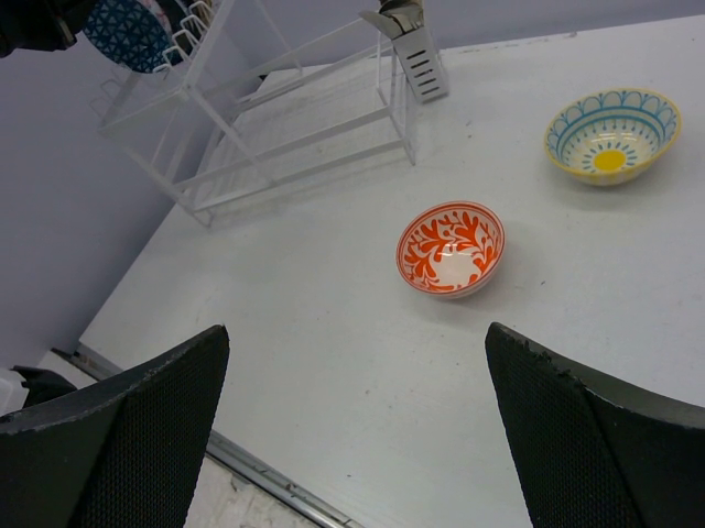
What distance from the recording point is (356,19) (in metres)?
0.775

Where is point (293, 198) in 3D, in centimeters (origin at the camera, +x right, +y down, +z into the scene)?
(-10.9, -11.7, 69.7)

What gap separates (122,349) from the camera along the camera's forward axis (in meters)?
0.692

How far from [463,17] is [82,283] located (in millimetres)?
813

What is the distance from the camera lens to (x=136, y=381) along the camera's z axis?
0.092 meters

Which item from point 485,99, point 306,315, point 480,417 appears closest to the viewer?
point 480,417

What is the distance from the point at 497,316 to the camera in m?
0.442

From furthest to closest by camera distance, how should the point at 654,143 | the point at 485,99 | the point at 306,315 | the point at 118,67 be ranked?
the point at 118,67, the point at 485,99, the point at 306,315, the point at 654,143

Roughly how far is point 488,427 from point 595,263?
0.192 meters

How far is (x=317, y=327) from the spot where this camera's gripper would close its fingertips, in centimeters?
39.5

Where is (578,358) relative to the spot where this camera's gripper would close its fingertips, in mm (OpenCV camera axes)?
(197, 61, 238)

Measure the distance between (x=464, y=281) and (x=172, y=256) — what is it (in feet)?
1.771

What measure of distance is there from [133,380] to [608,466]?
9.5 centimetres

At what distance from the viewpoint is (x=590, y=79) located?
552mm

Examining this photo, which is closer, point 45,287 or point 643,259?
point 643,259

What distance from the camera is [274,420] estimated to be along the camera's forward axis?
0.494 m

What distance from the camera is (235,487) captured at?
465mm

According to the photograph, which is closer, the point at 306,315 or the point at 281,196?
the point at 306,315

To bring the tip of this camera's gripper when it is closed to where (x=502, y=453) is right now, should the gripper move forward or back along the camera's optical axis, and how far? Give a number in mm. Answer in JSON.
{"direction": "forward", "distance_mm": 224}

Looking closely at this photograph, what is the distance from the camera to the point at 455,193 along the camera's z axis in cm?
55.2

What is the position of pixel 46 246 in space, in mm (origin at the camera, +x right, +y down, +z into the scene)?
(-541, -41, 736)

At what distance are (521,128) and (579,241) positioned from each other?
0.195 m

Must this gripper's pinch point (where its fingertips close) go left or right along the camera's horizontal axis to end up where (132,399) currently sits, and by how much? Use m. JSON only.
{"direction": "left", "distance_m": 0.044}

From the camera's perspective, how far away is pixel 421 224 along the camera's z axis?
482mm

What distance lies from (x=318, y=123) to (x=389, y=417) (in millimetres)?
549

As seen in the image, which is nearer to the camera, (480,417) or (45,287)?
(480,417)

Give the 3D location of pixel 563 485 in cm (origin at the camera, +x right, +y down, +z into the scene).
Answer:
(4.4, 4.6, 9.2)
